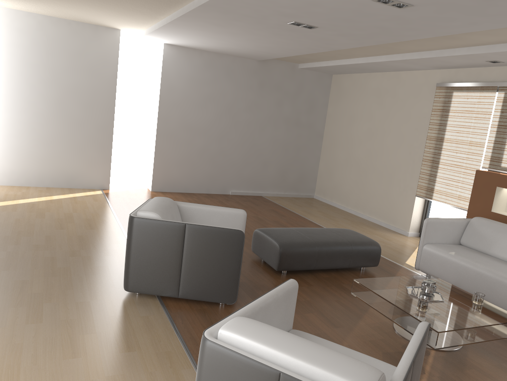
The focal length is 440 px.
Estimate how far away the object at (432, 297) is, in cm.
351.3
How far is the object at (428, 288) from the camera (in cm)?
355.3
